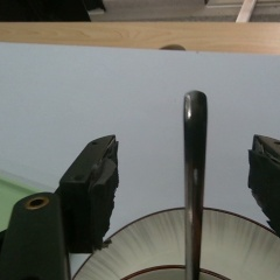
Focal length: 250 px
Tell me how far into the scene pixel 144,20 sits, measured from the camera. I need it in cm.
about 165.2 cm

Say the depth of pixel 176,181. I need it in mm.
about 233 mm

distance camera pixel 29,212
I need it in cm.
about 6.7 cm

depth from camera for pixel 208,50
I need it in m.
about 0.349 m

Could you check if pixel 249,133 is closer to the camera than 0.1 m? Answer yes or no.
no

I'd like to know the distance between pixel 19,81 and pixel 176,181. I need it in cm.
about 30.9 cm

